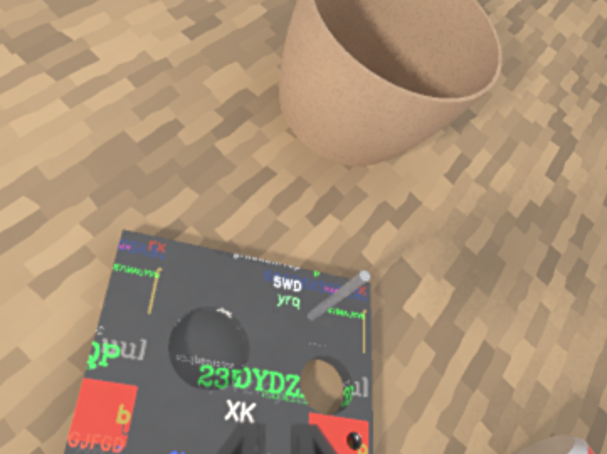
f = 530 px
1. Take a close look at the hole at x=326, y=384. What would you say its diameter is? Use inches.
1.2 in.
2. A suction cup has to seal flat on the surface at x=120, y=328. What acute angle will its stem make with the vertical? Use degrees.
0 degrees.
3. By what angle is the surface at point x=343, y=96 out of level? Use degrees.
85 degrees.
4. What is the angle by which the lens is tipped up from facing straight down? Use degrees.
34 degrees.
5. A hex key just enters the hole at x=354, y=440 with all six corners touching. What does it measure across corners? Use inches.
0.4 in.
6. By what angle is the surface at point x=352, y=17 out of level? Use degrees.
79 degrees.
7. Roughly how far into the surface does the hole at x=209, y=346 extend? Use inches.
0.4 in.
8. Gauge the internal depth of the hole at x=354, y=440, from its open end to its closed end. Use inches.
0.4 in.
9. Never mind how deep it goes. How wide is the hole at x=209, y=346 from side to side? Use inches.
1.7 in.
